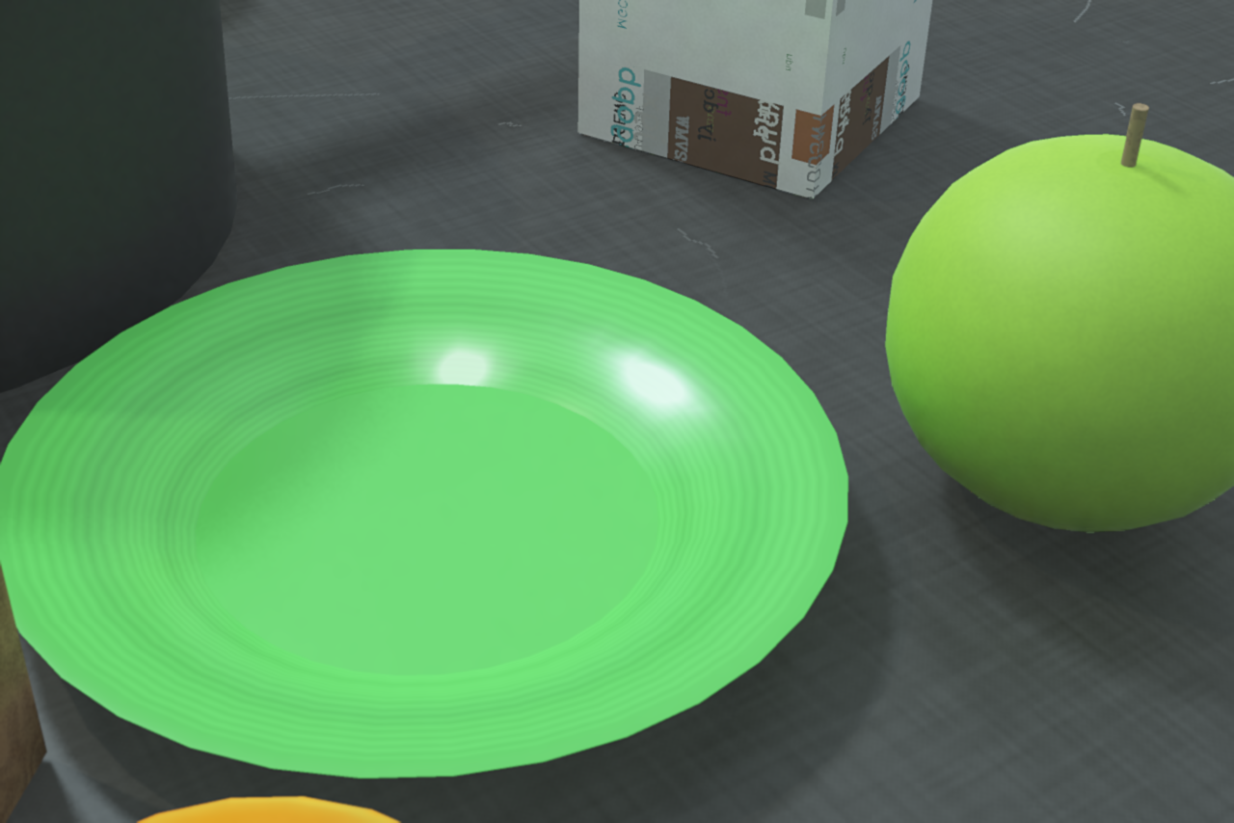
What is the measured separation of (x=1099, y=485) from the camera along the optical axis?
0.27 meters

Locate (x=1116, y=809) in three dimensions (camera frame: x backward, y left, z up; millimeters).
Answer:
(-250, -74, -59)

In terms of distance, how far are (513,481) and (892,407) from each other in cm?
7.9

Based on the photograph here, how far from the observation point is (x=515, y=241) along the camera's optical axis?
383mm

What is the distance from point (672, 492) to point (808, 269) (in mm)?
94

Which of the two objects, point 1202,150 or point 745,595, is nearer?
point 745,595

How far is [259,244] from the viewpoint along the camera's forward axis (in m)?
0.38

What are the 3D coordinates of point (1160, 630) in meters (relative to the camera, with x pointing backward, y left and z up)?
(-0.282, -0.090, -0.036)

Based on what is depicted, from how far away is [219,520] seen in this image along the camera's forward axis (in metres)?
0.29

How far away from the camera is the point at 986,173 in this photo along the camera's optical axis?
0.939ft

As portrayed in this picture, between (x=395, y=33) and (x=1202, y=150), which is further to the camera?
(x=395, y=33)

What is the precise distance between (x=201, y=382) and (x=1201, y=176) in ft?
0.59

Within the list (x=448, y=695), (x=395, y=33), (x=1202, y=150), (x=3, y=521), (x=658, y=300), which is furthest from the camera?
(x=395, y=33)

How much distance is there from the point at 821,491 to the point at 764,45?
139mm

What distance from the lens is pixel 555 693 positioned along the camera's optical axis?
0.25m

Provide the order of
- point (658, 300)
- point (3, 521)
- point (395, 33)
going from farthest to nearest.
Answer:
point (395, 33)
point (658, 300)
point (3, 521)

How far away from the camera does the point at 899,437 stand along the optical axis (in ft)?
1.07

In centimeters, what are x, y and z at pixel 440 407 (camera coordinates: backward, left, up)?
(-32.3, 3.4, 0.1)

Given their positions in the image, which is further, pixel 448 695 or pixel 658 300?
pixel 658 300

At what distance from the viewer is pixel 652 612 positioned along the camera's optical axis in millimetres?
270

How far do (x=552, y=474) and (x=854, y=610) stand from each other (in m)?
0.06

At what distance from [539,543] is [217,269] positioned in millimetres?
121

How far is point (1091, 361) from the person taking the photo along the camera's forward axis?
10.34 inches
